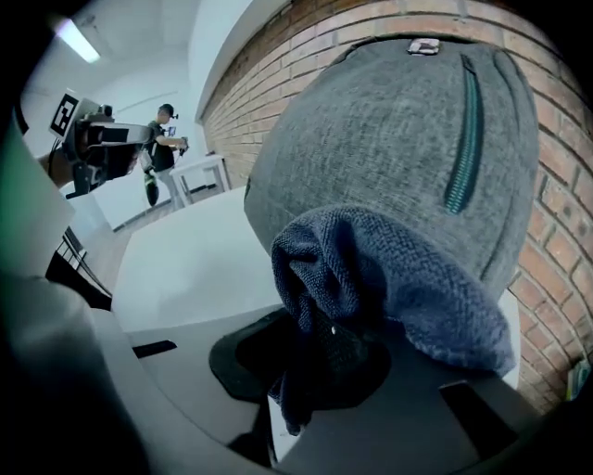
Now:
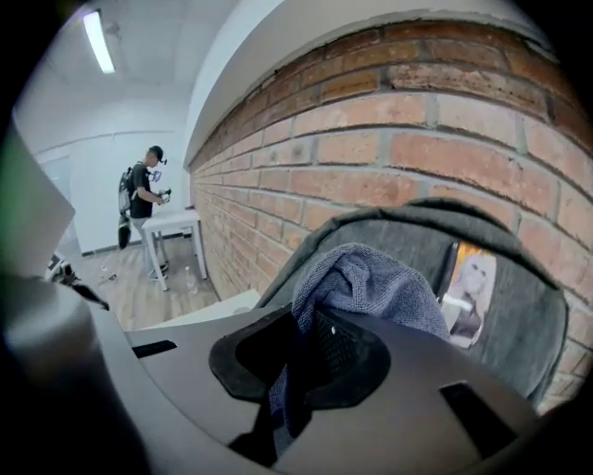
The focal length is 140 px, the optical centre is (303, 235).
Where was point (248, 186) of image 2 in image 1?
[280, 82]
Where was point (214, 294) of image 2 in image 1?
hidden
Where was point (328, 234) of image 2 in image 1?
[351, 51]
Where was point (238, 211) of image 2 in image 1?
[270, 111]
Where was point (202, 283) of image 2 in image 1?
hidden
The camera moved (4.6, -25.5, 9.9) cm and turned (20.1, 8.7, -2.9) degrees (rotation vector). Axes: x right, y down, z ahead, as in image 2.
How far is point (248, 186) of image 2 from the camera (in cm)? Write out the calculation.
Same point in image 1: (280, 82)
Lens distortion: too large to triangulate
Depth by eye ≈ 41.4 cm
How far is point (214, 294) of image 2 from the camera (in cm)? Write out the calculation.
Same point in image 1: hidden, so can't triangulate
Depth by eye ≈ 133.7 cm
